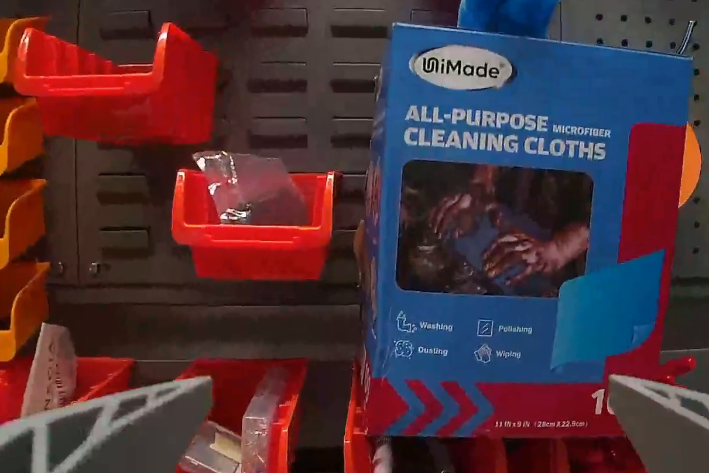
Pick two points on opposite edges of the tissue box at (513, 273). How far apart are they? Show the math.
True span ≈ 23.2 cm
Edge pixels: (497, 435), (538, 40)
Apparent span = √((538 − 497)² + (435 − 40)²) = 397 px
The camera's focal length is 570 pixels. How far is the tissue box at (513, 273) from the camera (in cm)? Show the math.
Distance = focal length × true span ÷ apparent span = 570 × 23.2 ÷ 397 = 33.3 cm
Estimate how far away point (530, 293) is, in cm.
32.9
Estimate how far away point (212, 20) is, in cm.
51.1
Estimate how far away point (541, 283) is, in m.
0.329
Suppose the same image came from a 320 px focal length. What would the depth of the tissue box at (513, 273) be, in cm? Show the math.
Distance = focal length × true span ÷ apparent span = 320 × 23.2 ÷ 397 = 18.7 cm
